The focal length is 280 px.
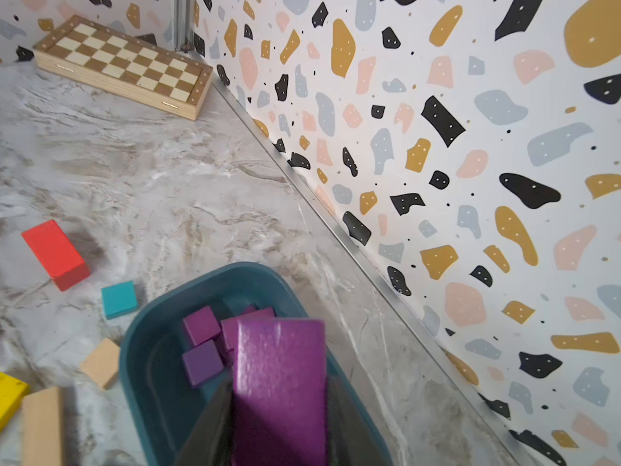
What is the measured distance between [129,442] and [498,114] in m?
0.45

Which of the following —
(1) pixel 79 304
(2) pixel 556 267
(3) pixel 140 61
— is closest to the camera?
(1) pixel 79 304

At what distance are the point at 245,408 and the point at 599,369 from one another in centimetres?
40.5

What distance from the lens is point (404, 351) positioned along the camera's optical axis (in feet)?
1.30

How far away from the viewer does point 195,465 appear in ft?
0.20

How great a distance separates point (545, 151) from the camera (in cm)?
29.5

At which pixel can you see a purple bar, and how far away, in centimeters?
[278, 352], 9.1 centimeters

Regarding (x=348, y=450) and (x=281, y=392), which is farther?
(x=281, y=392)

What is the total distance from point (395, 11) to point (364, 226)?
0.857ft

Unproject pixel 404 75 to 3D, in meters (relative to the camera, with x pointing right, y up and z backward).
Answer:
(0.108, 0.173, -0.350)

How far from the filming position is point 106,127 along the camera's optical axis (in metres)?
0.39

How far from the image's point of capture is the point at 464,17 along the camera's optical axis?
0.970ft

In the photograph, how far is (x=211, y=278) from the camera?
27.2 centimetres

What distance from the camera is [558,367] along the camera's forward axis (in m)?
0.35

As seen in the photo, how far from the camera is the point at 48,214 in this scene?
295 millimetres

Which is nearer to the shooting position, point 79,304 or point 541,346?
point 79,304

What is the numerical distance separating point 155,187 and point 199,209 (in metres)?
0.07

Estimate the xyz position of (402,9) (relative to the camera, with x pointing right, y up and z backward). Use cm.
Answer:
(9.9, 23.0, -32.6)
